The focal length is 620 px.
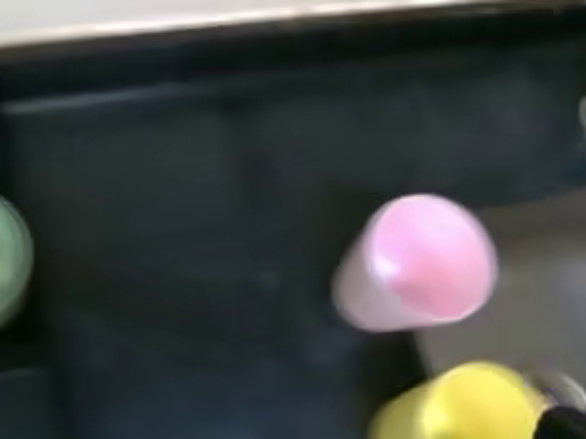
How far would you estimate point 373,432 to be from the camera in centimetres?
41.0

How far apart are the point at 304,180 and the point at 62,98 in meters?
0.186

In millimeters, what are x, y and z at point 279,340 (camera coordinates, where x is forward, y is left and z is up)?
(416, 10, -82)

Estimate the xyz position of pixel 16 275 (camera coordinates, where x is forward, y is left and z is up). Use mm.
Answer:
(329, 155, -31)

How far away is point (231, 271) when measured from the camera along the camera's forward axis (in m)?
0.424

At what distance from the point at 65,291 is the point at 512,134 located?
390 mm

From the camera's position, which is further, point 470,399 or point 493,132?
point 493,132

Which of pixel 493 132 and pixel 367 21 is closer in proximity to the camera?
pixel 367 21

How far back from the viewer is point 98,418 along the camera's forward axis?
0.359 m

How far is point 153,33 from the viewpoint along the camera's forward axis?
16.29 inches

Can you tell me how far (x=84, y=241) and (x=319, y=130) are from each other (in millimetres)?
202

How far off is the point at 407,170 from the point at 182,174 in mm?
180

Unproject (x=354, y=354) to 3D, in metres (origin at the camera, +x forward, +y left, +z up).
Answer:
(0.430, -0.040, -0.092)

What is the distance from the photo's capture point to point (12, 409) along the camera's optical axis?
13.46 inches

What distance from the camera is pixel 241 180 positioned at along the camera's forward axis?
0.454 m

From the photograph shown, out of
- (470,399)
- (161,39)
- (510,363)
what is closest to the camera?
(470,399)

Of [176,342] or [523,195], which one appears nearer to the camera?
[176,342]

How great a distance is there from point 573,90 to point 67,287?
475mm

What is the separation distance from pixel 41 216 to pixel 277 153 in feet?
0.591

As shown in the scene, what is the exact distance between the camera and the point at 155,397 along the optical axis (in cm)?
37.5

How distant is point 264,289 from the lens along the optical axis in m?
0.426

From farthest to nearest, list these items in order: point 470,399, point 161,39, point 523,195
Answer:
1. point 523,195
2. point 161,39
3. point 470,399

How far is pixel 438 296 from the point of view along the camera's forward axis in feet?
1.284
